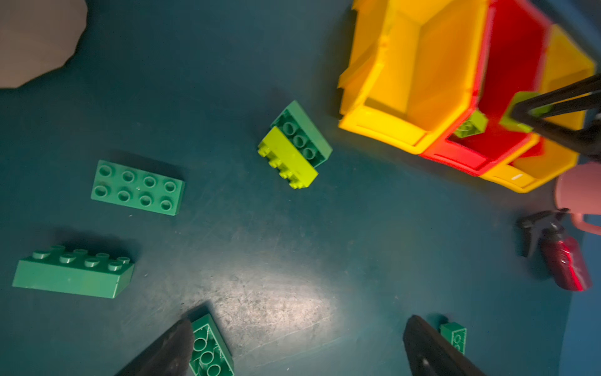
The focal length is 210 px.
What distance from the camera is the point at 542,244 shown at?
0.418 meters

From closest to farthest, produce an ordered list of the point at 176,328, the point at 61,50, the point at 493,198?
the point at 176,328 < the point at 61,50 < the point at 493,198

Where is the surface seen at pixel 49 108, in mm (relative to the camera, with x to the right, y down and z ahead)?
(-207, -72, 176)

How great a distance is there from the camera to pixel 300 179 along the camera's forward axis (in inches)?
8.64

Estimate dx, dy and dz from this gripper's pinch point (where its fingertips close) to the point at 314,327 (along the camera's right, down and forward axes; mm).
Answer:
(23, 105, 180)

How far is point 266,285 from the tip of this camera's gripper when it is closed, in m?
0.164

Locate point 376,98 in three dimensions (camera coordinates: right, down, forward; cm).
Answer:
(10.4, -12.4, 27.6)

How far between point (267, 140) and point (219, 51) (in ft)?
0.333

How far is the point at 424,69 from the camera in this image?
27.4 cm

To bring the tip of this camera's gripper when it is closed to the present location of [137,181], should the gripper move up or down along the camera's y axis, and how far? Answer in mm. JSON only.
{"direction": "up", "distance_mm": 65}

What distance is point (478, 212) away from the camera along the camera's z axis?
0.366 m

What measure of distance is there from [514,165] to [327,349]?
0.407m

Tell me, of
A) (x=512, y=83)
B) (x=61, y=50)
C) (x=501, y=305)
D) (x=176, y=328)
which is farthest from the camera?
(x=501, y=305)

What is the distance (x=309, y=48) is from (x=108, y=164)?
23.2 centimetres

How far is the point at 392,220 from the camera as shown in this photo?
0.304 m

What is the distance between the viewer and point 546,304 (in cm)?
46.3

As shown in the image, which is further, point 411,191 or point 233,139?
point 411,191

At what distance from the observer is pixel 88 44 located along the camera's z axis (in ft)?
0.595

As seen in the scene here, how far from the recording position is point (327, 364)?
0.935 ft

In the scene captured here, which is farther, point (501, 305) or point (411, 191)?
point (501, 305)

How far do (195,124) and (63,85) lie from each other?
10.3 centimetres

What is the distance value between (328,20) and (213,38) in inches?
5.36

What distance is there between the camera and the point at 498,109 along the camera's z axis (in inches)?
11.52

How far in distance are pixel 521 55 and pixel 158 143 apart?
0.455 m

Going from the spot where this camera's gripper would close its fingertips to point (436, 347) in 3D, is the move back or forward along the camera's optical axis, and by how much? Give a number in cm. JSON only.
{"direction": "back", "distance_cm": 2.2}

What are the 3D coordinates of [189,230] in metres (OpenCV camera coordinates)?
(-0.111, 0.030, 0.217)
